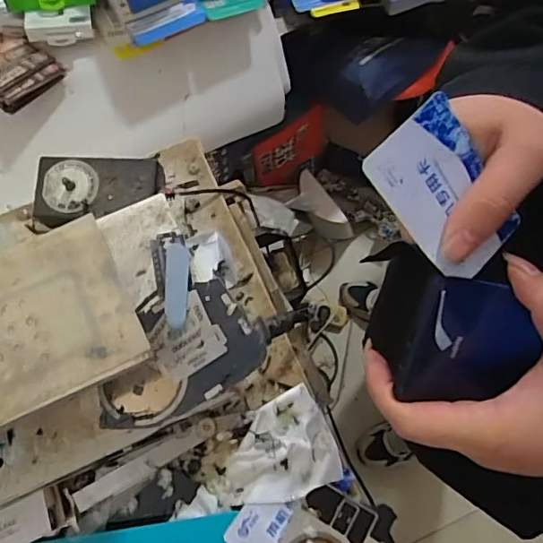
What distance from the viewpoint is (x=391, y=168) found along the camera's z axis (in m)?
0.244

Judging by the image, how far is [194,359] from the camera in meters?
0.308

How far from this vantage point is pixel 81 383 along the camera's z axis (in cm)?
25.4

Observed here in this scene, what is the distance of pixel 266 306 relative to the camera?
397mm

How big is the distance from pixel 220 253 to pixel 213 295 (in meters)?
0.089

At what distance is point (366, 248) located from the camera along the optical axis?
1.523 meters

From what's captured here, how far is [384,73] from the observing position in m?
1.144

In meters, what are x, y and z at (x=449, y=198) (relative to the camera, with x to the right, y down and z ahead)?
(0.089, -0.037, 0.259)

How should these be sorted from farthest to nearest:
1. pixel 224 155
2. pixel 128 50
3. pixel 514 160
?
pixel 224 155 → pixel 128 50 → pixel 514 160

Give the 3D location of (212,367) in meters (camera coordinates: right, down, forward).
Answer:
(-0.035, 0.058, 0.308)

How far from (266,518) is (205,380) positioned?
122 mm

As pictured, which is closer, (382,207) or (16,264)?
(16,264)

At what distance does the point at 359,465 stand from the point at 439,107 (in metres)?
1.269

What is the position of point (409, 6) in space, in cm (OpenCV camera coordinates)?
(28.6, -55.0, 107.2)

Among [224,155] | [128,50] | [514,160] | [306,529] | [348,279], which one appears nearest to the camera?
[514,160]

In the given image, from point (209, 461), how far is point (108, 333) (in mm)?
159

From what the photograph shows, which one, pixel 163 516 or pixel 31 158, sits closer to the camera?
pixel 163 516

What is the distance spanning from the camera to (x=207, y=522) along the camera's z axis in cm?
34.9

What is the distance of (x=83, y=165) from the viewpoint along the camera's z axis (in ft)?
1.252

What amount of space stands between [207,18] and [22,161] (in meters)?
0.407

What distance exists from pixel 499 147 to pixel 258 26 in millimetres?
820

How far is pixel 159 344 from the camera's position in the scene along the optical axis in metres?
0.310

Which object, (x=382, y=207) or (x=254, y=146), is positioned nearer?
(x=254, y=146)
